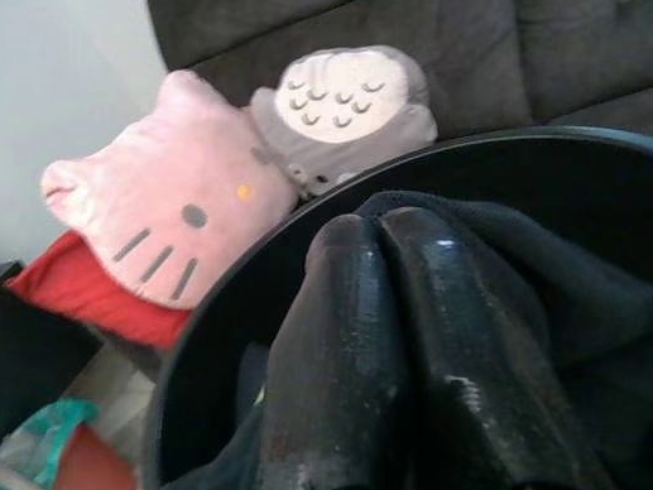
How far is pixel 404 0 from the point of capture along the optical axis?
3.155 feet

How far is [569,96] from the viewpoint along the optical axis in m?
0.893

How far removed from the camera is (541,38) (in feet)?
2.894

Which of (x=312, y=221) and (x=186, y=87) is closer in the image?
(x=312, y=221)

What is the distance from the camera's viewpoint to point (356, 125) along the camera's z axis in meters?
0.841

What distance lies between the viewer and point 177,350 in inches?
12.35

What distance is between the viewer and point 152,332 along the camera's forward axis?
879 millimetres

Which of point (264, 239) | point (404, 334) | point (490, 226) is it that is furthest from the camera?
point (264, 239)

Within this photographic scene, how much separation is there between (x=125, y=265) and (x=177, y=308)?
10.7cm

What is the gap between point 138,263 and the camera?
0.800 m

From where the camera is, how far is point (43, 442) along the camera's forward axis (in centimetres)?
116.9

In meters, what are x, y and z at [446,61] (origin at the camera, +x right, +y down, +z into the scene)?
(0.222, -0.339, 0.955)

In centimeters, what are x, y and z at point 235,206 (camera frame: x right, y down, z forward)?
(-15.2, -6.4, 86.1)

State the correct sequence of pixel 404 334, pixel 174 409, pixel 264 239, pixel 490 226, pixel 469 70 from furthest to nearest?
pixel 469 70
pixel 264 239
pixel 174 409
pixel 490 226
pixel 404 334

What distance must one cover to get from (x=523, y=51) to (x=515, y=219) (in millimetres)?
911

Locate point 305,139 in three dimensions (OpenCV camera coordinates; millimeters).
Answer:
(-37, -179, 881)

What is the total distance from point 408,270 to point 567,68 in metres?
0.950

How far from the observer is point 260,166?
927mm

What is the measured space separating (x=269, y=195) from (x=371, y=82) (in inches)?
10.17

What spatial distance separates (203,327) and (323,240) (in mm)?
268

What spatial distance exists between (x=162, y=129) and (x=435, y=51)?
20.30 inches

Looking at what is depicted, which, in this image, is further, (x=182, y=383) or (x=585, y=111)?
(x=585, y=111)

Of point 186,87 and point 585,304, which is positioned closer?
point 585,304
